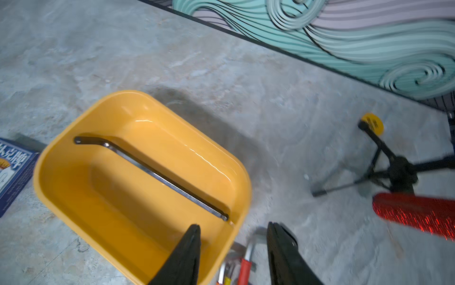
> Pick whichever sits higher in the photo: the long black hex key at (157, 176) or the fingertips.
In the photo, the long black hex key at (157, 176) appears higher than the fingertips.
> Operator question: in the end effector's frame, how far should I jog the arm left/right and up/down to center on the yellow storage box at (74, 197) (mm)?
To line the gripper up with the yellow storage box at (74, 197) in its own frame, it should move 208 millimetres left and 69 millimetres down.
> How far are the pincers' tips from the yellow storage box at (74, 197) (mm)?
I'd put it at 238 millimetres.
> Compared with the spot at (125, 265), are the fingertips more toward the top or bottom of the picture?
The fingertips are nearer the top of the picture than the spot at (125, 265).
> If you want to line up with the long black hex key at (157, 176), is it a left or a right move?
Left, no doubt.
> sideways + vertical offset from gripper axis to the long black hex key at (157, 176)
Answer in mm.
Move the gripper 115 millimetres left and 69 millimetres down.
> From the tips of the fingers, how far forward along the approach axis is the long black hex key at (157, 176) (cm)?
I'd say 14 centimetres.
